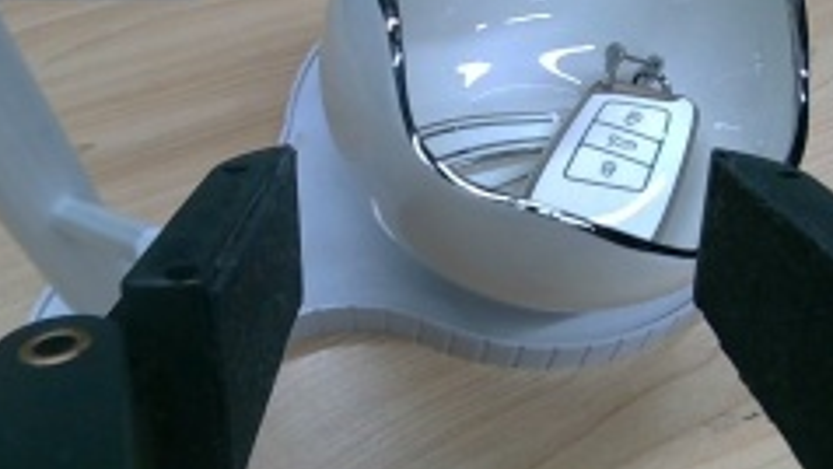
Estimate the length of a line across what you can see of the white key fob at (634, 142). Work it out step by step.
Actual size ≈ 3.6 cm
Opposite edges: (569, 120), (685, 160)
Apparent size = sqrt((685 - 569)^2 + (160 - 120)^2) = 123 px
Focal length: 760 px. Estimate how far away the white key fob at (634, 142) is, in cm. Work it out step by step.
Distance from the camera = focal length * actual size / apparent size = 760 * 3.6 / 123 = 22.2 cm
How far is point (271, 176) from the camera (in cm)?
9.1
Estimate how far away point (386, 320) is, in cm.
23.1
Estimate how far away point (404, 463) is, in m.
0.215
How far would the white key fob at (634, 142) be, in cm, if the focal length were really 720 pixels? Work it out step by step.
Distance from the camera = focal length * actual size / apparent size = 720 * 3.6 / 123 = 21.1 cm
